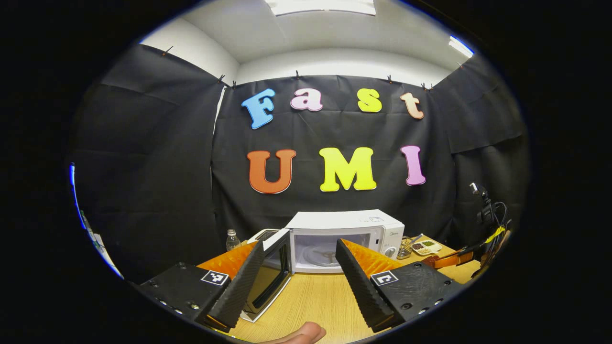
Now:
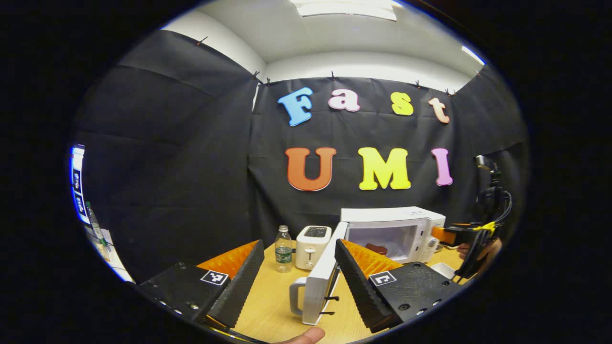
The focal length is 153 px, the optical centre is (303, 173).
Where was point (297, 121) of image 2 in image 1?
[258, 124]
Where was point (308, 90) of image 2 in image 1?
[271, 91]
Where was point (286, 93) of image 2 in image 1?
[250, 95]
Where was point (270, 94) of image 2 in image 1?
[235, 97]
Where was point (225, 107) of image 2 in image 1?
[190, 114]
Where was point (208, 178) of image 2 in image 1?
[175, 184]
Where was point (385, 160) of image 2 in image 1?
[348, 160]
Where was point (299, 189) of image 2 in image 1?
[261, 192]
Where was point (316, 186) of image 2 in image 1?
[276, 188]
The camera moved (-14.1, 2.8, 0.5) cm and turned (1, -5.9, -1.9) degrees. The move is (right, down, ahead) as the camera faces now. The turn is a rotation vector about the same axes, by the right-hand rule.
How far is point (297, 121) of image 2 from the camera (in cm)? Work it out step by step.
In image 1: (258, 124)
Lens distortion: too large to triangulate
Depth ≈ 93.7 cm
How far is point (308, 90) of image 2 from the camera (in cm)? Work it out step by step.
In image 1: (271, 91)
Lens distortion: too large to triangulate
Depth ≈ 95.7 cm
